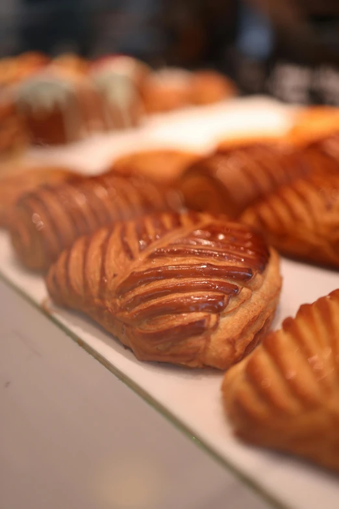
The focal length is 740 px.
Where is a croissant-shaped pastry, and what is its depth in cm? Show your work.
Position in the image: (173, 286)
Opposite edges: (49, 270), (276, 300)
Apparent span = sqrt((276 - 49)^2 + (300 - 270)^2) = 229 px
Real span ≈ 11.5 cm
Distance from the camera = focal length * real span / apparent span = 740 * 11.5 / 229 = 37.2 cm
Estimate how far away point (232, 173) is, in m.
0.495
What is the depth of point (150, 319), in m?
0.360
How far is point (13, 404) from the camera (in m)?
0.350
